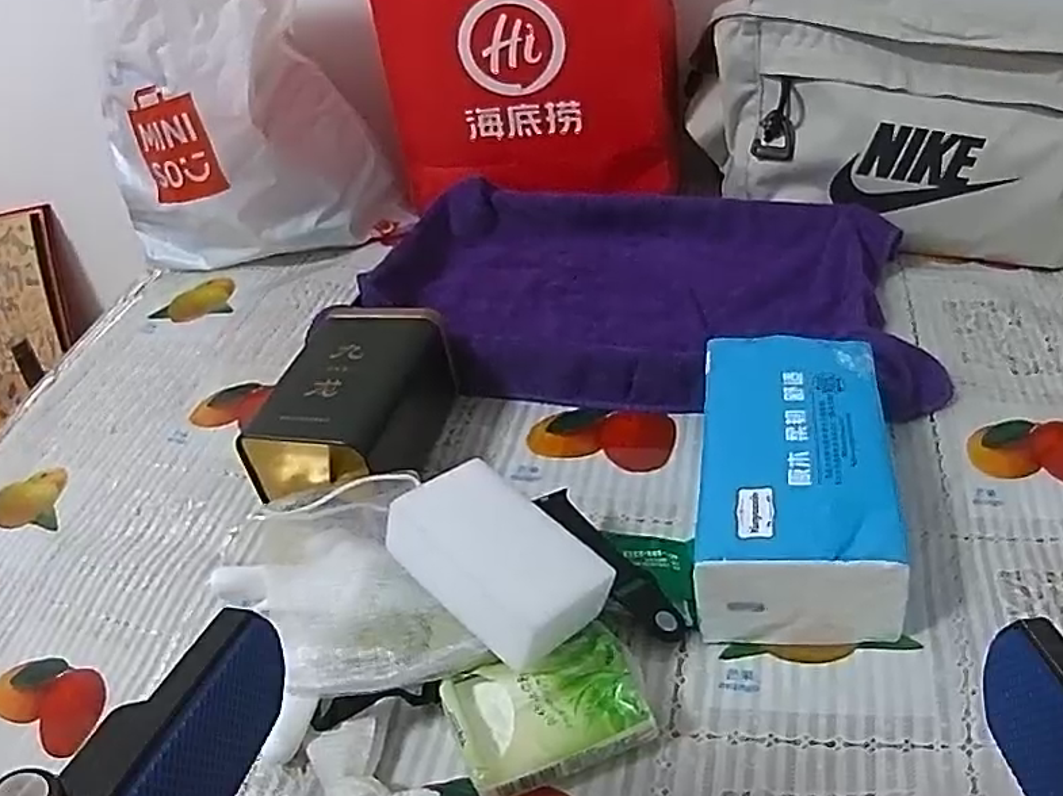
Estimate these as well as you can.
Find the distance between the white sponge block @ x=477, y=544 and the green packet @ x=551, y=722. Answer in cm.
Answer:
7.5 cm.
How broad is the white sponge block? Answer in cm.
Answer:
5.4 cm.
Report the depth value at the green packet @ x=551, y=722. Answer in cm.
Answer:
29.5 cm.
